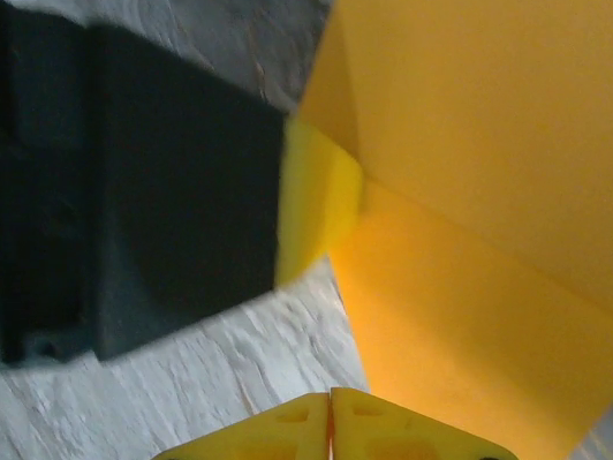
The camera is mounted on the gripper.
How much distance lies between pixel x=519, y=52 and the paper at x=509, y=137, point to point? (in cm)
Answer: About 1.8 cm.
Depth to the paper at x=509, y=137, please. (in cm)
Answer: About 10.0 cm.
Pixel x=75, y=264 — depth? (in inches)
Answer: About 3.3 in.
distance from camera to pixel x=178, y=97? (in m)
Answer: About 0.076 m.
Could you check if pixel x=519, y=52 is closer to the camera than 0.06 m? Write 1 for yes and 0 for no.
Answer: 0
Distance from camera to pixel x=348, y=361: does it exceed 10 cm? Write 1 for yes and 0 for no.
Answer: 1
